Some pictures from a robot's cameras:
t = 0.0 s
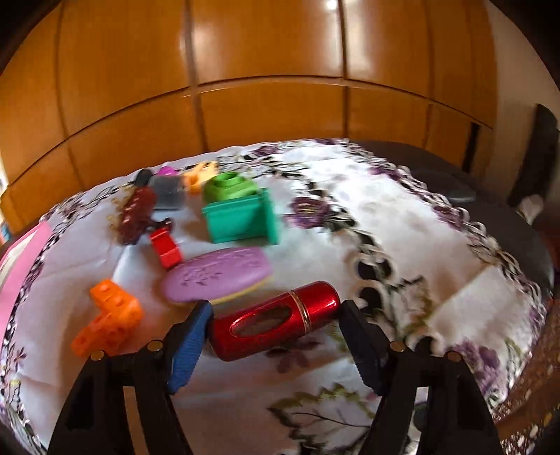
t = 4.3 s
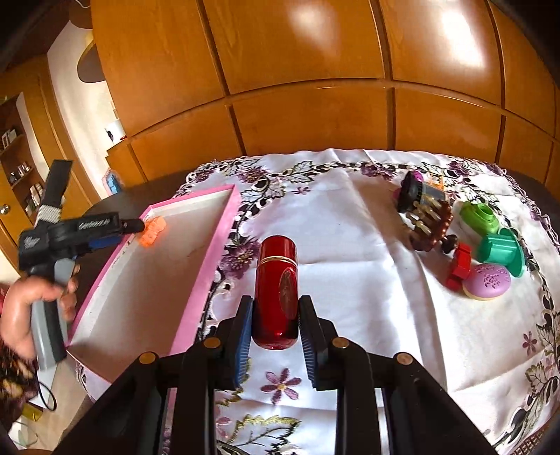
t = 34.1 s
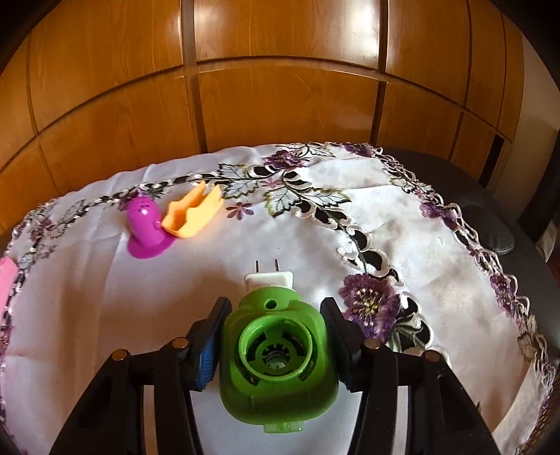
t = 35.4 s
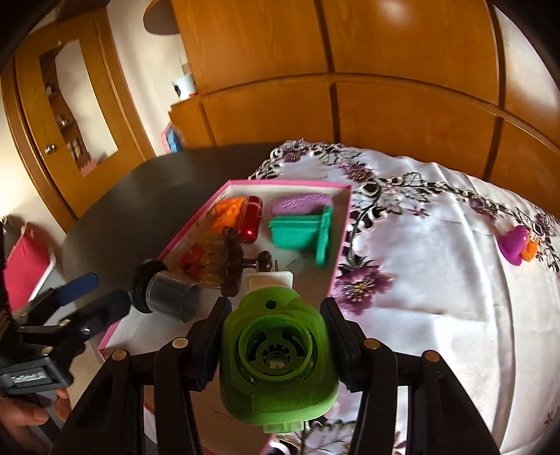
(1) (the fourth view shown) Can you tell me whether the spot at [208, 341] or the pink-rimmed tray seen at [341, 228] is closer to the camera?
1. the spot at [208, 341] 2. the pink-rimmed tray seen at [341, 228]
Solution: 1.
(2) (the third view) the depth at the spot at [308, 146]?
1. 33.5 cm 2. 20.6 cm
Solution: 1.
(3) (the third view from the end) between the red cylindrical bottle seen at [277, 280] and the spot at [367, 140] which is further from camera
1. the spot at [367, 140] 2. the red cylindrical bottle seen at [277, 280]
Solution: 1.
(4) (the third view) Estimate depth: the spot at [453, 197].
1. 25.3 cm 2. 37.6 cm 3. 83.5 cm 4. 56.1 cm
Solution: 1.
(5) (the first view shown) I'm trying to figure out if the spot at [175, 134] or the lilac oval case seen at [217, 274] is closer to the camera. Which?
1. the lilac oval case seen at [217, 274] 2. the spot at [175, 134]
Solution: 1.
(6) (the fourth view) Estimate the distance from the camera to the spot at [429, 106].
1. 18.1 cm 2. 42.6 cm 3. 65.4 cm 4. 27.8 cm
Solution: 4.
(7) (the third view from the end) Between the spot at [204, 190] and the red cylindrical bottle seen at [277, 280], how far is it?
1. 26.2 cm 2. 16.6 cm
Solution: 1.
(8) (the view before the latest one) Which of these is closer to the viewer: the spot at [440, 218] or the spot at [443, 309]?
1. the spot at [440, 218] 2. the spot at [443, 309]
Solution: 2.
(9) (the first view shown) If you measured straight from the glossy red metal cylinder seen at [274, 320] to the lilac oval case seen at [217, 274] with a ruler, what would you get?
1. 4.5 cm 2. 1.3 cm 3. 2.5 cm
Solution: 1.
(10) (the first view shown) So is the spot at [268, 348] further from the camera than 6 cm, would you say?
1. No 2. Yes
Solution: 2.
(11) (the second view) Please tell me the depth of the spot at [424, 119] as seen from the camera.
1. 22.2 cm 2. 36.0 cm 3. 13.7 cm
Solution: 2.
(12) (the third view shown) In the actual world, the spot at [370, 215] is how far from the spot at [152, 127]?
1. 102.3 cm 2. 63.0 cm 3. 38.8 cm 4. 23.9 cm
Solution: 3.
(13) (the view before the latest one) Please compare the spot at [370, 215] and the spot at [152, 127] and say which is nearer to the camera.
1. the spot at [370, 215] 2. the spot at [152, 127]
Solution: 1.
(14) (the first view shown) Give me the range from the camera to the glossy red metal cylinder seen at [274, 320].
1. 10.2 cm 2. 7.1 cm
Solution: 1.
